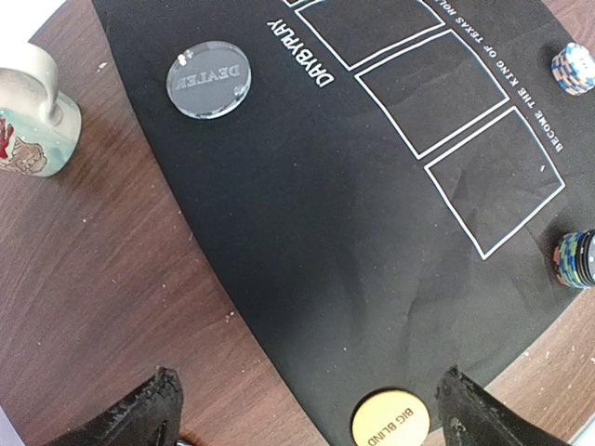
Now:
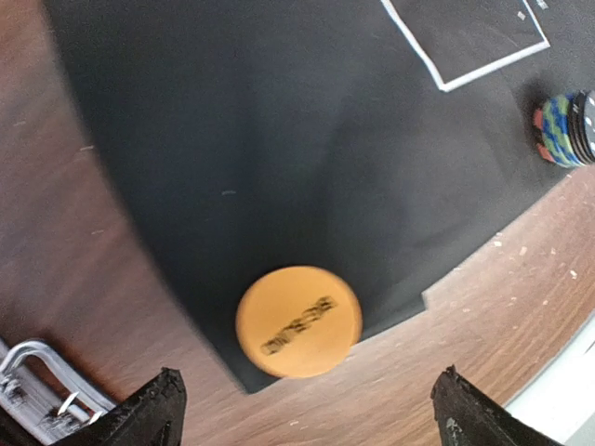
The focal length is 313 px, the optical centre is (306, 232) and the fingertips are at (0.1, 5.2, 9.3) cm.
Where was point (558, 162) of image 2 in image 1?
[572, 286]
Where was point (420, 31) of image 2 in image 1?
[467, 213]
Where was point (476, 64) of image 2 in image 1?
[507, 228]
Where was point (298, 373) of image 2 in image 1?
out of view
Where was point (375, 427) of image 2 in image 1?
out of view
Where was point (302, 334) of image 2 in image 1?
[394, 431]
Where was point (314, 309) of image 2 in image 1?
[401, 416]
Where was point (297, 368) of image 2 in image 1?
out of view
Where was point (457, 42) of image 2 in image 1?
[494, 213]
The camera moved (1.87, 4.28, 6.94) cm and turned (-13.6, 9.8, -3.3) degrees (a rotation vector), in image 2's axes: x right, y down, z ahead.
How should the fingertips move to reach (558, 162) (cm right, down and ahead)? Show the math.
Match in image 1: (572, 286)
Lens distortion: too large to triangulate
Estimated depth ≈ 12.8 cm
Right of the camera ≈ 13.6 cm
Down from the camera ≈ -3.8 cm
From the fingertips = (right, down, depth) − fingertips = (13.6, -3.8, 12.8) − (0.1, 5.2, 9.3) = (13.5, -9.0, 3.5) cm
Would closing now pinch that exact spot? no
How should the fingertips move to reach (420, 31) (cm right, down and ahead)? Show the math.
Match in image 1: (467, 213)
Lens distortion: too large to triangulate
Estimated depth ≈ 11.8 cm
Right of the camera ≈ 5.3 cm
Down from the camera ≈ -9.3 cm
From the fingertips = (right, down, depth) − fingertips = (5.3, -9.3, 11.8) − (0.1, 5.2, 9.3) = (5.2, -14.5, 2.5) cm
Would closing now pinch that exact spot? no
